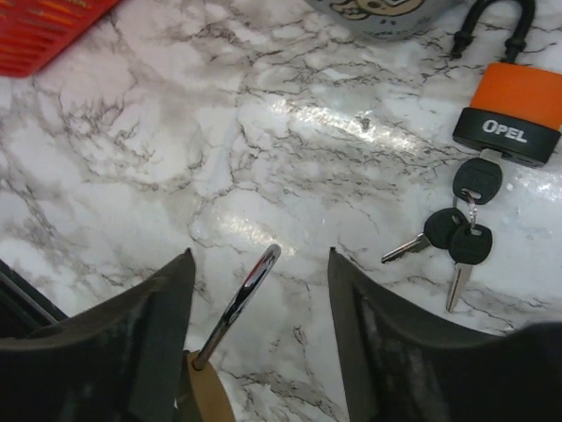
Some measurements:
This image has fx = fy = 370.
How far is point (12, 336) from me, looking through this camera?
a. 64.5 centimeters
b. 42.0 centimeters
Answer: b
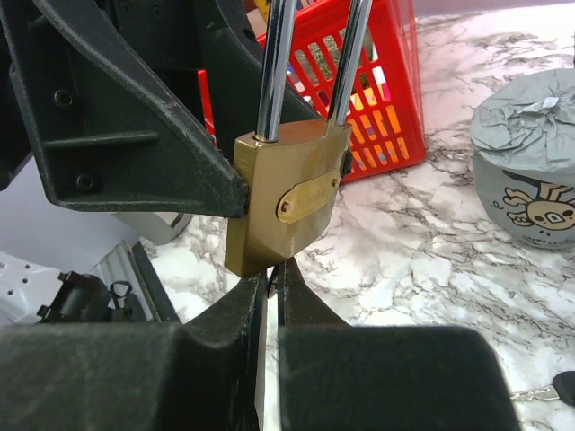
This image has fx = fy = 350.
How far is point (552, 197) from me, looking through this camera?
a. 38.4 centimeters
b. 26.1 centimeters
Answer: b
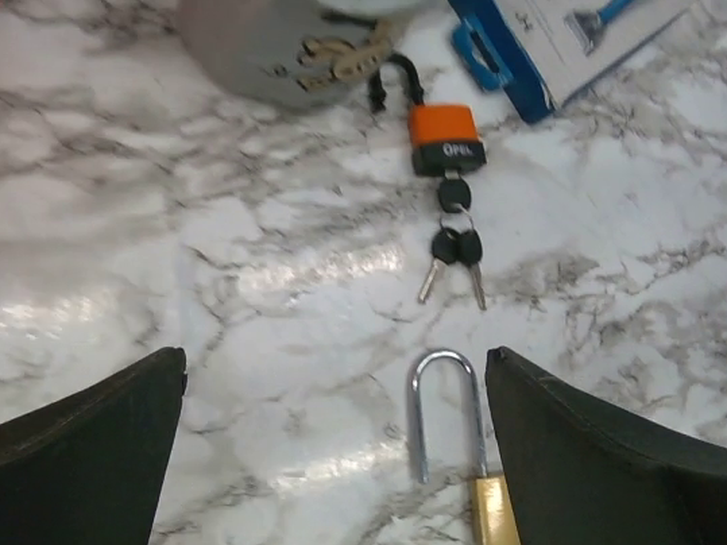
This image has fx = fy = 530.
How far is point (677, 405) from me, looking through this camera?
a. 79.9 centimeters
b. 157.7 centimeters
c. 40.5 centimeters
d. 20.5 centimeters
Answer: c
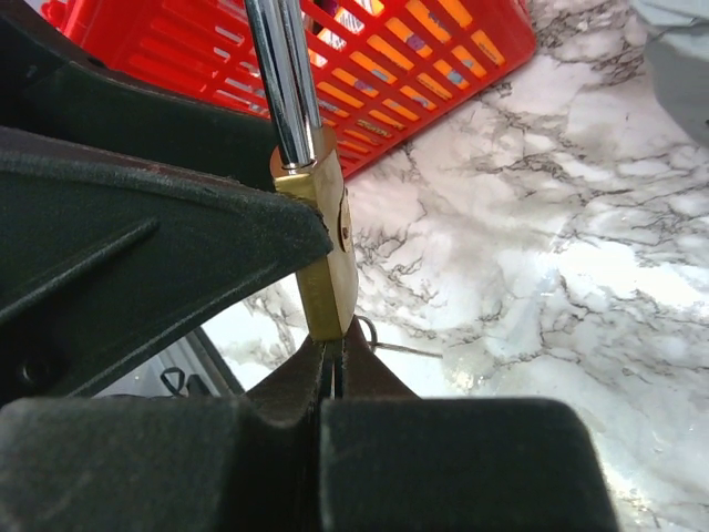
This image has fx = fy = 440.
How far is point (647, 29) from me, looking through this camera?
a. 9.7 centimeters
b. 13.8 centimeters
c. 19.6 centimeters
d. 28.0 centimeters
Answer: b
